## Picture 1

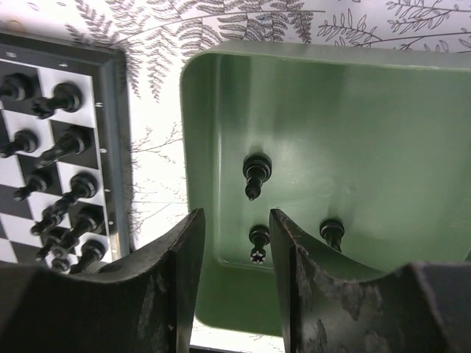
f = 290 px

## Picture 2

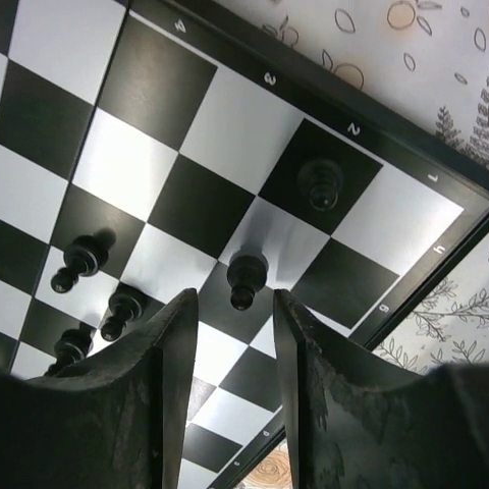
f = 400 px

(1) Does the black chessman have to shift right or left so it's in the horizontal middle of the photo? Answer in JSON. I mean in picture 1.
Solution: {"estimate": "right"}
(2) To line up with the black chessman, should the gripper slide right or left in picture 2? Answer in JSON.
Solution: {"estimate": "left"}
